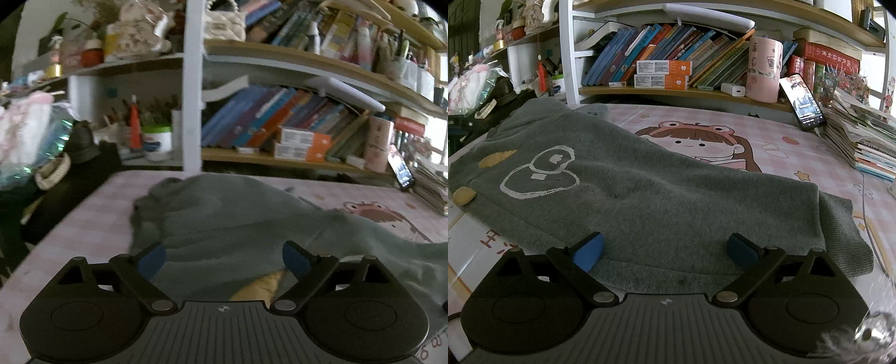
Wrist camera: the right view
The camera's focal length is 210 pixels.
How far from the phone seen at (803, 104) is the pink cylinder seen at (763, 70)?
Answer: 0.135 m
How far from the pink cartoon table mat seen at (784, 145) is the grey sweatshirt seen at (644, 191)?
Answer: 0.291 m
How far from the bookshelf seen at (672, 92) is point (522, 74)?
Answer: 0.766 m
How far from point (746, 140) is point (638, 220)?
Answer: 0.268 m
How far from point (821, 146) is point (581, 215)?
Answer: 0.452 m
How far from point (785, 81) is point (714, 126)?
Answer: 0.277 m
